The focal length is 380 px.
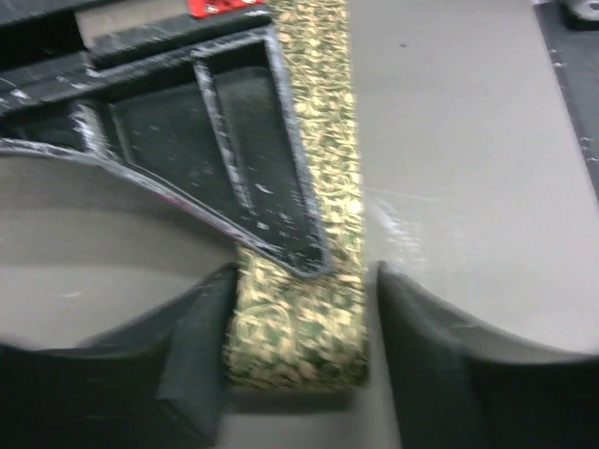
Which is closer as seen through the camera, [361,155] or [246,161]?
[246,161]

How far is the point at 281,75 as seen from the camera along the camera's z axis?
0.369ft

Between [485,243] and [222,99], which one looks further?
[485,243]

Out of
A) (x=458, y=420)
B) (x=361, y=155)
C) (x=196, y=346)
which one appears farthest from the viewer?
(x=361, y=155)

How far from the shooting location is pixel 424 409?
0.084 m

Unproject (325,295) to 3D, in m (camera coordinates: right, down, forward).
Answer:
(0.008, 0.022, 0.118)

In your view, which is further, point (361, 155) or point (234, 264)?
point (361, 155)

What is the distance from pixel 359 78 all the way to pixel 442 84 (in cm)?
4.5

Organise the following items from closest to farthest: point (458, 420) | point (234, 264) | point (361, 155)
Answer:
point (458, 420)
point (234, 264)
point (361, 155)

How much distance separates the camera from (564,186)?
179mm

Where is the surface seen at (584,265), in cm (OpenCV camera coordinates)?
(12.7, 1.8, 16.5)

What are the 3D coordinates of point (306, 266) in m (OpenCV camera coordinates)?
(0.002, 0.013, 0.119)

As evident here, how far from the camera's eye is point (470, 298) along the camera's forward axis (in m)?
0.156

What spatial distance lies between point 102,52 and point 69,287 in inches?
3.77

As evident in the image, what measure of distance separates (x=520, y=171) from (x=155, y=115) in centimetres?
16.6

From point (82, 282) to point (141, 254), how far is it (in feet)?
0.081

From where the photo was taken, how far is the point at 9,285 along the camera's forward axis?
14.9 centimetres

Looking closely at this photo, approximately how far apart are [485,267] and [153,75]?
0.147m

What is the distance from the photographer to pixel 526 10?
0.745 feet

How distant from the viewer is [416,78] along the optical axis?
20.1cm

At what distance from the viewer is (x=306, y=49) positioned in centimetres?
18.1

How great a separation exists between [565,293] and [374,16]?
0.177 metres

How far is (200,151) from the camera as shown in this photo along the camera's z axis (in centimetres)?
11.6
